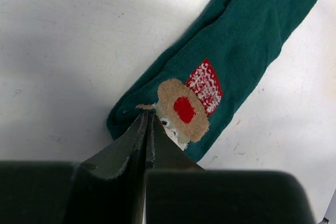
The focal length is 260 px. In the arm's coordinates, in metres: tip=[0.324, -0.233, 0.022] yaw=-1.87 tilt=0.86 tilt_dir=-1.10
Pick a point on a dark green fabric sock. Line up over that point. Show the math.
Dark green fabric sock: pixel (252, 33)
Spot straight below the gripper: (134, 111)
Error right in the image ≈ 0.096 m
Error up in the image ≈ 0.042 m
Image right, in the arm's axes = (cos(yaw), sin(yaw)) = (cos(-1.87), sin(-1.87)) = (-0.295, -0.956)
Image up, in the arm's axes = (-sin(yaw), cos(yaw)) = (0.956, -0.295)
Move = error right × image right + error up × image up = 0.096 × (-0.295, -0.956) + 0.042 × (0.956, -0.295) = (0.012, -0.104) m
New position = tip + move = (0.324, -0.233) + (0.012, -0.104) = (0.336, -0.337) m
Distance to move = √(0.012² + (-0.104)²) = 0.105 m
Lined up already (within 0.02 m)? 0.105 ≥ 0.02, so no
